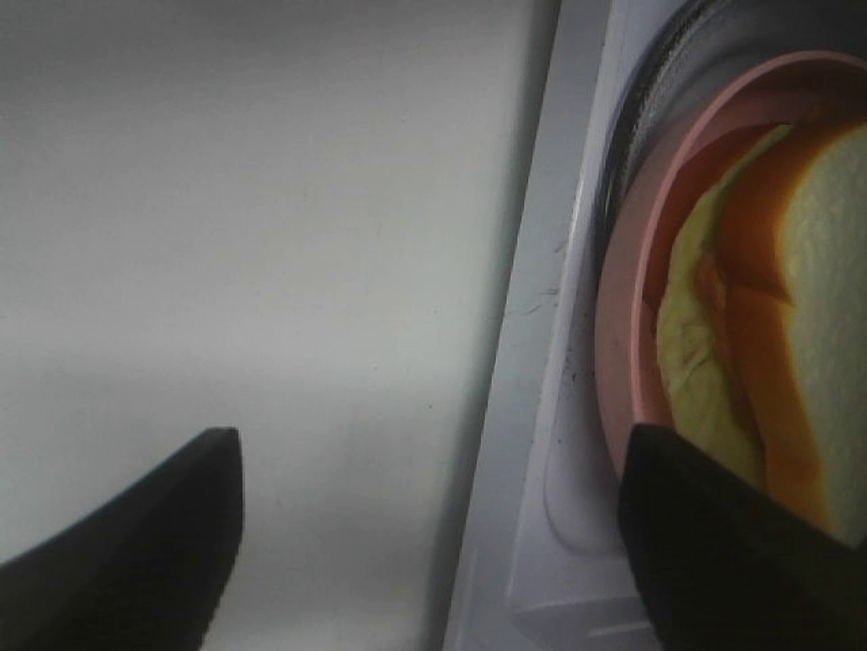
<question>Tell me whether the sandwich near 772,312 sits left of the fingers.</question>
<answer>No</answer>
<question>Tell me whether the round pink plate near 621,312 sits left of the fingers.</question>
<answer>No</answer>
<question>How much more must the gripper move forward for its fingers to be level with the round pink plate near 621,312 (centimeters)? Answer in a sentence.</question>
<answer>For the fingertips to be even with the round pink plate near 621,312, the arm must advance 8.9 centimeters.</answer>
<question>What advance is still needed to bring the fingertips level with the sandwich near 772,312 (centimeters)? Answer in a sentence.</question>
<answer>The gripper's remaining advance to be level with the sandwich near 772,312 is 9.5 centimeters.</answer>
